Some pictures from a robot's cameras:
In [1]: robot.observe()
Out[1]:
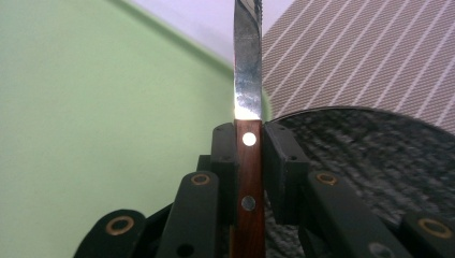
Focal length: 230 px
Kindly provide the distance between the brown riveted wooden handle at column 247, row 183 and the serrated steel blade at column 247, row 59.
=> 5.5 cm
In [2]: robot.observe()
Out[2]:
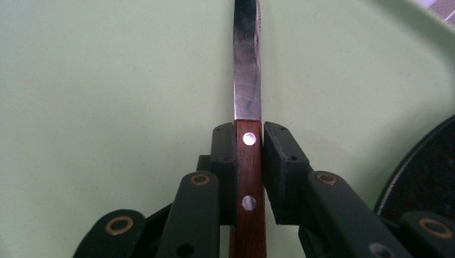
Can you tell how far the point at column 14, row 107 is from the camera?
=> 14.4 cm
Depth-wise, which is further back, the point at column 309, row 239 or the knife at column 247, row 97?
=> The knife at column 247, row 97
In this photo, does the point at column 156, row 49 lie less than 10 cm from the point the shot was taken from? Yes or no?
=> No
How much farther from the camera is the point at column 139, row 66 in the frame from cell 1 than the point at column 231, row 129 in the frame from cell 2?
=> 10.0 cm
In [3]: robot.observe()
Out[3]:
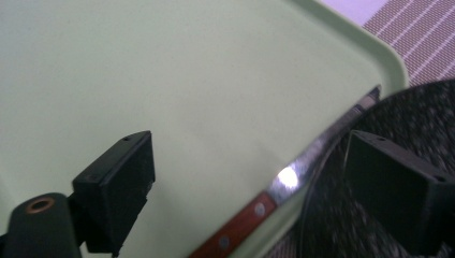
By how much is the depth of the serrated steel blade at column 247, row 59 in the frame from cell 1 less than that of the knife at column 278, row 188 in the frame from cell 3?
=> 4.0 cm
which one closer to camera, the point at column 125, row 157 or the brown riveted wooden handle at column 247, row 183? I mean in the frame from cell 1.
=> The brown riveted wooden handle at column 247, row 183
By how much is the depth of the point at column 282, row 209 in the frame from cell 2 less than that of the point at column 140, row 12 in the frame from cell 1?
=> 13.1 cm
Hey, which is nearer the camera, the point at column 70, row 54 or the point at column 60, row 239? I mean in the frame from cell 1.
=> The point at column 60, row 239
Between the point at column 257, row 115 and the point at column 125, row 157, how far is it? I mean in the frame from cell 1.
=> 11.8 cm
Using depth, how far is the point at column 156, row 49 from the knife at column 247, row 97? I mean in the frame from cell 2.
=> 8.0 cm
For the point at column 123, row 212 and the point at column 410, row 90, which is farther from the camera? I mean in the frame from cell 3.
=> The point at column 410, row 90
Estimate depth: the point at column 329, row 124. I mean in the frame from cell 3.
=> 15.7 cm
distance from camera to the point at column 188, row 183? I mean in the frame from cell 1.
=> 7.1 cm
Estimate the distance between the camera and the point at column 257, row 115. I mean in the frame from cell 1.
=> 10.0 cm
